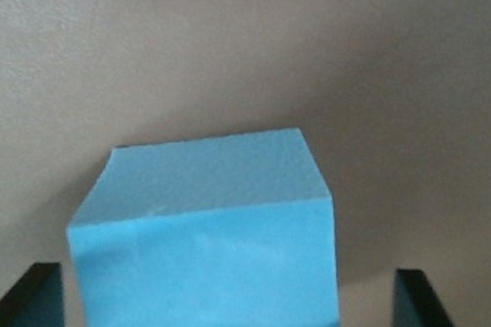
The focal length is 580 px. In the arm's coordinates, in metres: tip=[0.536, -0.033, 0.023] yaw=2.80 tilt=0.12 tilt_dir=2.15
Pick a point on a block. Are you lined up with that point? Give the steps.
Block: pixel (207, 303)
Spot straight below the gripper: (228, 302)
Error right in the picture ≈ -0.006 m
Error up in the picture ≈ 0.019 m
Picture right, in the arm's axes = (cos(yaw), sin(yaw)) = (cos(2.80), sin(2.80)) = (-0.942, 0.335)
Picture up, in the arm's axes = (-sin(yaw), cos(yaw)) = (-0.335, -0.942)
Move = error right × picture right + error up × picture up = -0.006 × (-0.942, 0.335) + 0.019 × (-0.335, -0.942) = (-0.001, -0.020) m
Goal = tip + move = (0.536, -0.033) + (-0.001, -0.020) = (0.535, -0.053) m
Length of the move = √((-0.001)² + (-0.020)²) = 0.02002 m
Lined up (within 0.02 m)? 0.02002 ≥ 0.02, so no
